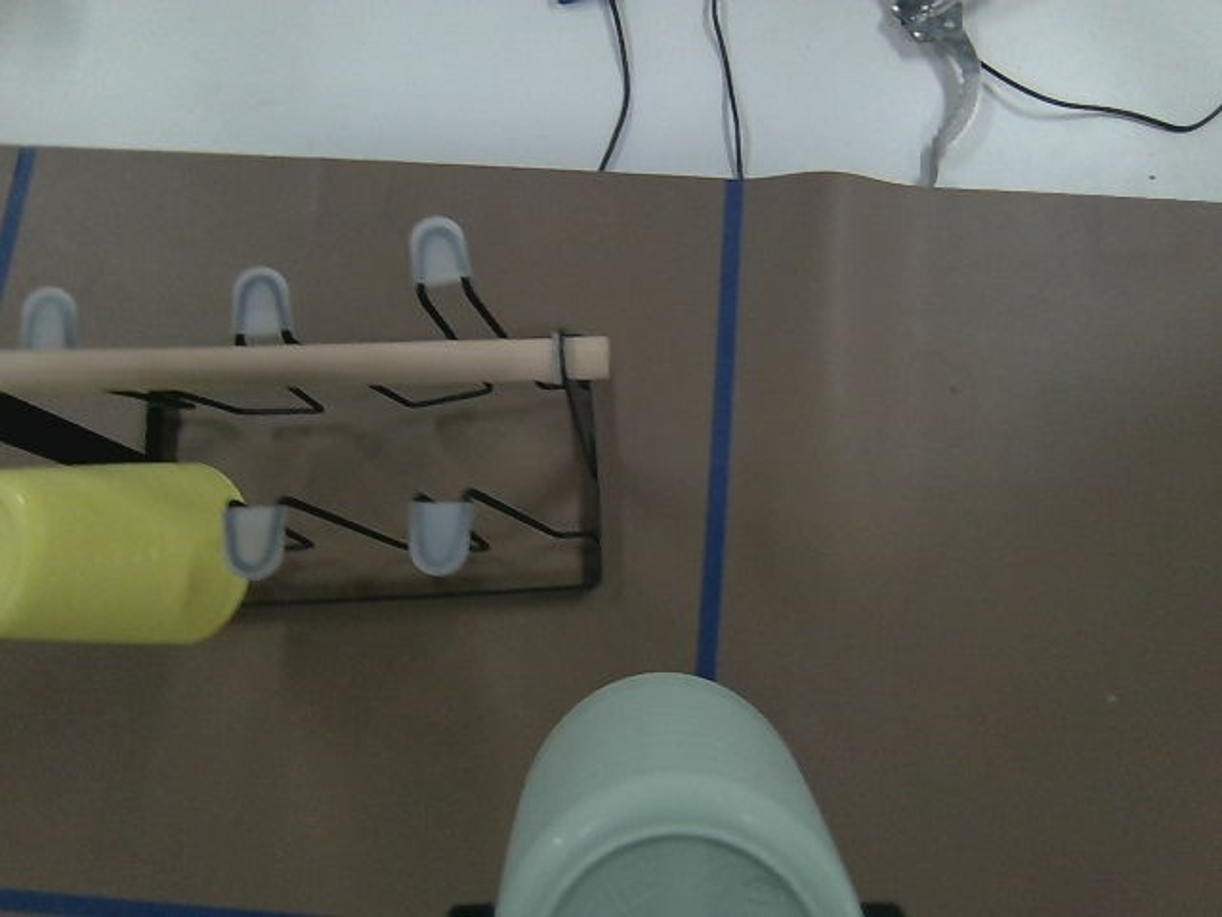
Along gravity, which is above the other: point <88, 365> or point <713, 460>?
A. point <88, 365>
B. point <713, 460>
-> A. point <88, 365>
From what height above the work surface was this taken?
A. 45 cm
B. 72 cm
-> A. 45 cm
